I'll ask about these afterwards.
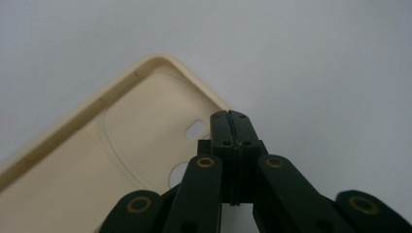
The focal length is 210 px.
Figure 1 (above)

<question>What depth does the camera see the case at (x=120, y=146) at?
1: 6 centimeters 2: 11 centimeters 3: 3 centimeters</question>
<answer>2</answer>
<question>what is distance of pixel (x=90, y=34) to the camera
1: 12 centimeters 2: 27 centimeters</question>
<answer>1</answer>
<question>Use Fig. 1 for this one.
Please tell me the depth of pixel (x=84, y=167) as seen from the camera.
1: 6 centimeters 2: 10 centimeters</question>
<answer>2</answer>
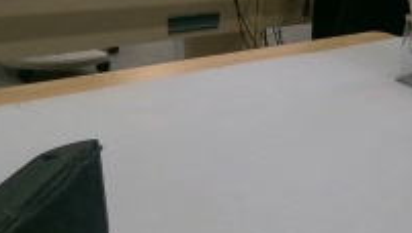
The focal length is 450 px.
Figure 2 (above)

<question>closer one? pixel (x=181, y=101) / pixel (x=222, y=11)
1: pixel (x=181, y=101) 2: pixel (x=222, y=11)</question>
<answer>1</answer>
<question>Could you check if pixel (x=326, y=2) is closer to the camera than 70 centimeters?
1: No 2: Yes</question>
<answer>1</answer>
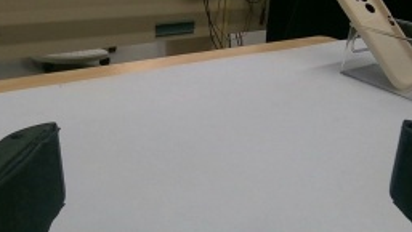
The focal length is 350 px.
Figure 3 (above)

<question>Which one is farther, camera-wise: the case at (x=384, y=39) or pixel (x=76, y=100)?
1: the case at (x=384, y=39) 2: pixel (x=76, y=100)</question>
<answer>1</answer>
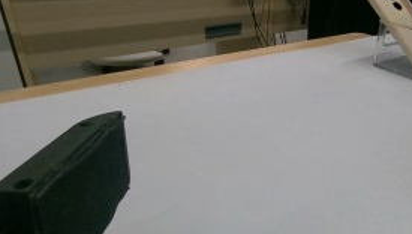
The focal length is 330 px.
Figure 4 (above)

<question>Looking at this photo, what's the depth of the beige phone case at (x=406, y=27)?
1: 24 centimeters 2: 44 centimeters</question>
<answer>2</answer>
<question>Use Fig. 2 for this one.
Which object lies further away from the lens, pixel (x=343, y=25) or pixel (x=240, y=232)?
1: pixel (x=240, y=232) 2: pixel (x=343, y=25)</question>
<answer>2</answer>
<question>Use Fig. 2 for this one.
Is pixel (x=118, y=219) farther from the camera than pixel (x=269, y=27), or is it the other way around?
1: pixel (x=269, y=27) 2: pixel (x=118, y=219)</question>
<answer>1</answer>
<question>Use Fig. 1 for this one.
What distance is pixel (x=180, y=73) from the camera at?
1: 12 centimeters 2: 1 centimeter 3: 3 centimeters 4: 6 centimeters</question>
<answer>1</answer>
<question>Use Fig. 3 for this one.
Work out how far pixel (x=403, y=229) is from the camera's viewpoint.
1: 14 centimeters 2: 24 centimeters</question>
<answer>2</answer>
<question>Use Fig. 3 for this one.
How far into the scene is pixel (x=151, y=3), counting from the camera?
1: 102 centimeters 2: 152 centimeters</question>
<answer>2</answer>
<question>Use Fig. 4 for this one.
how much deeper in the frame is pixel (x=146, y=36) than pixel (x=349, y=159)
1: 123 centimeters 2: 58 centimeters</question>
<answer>1</answer>
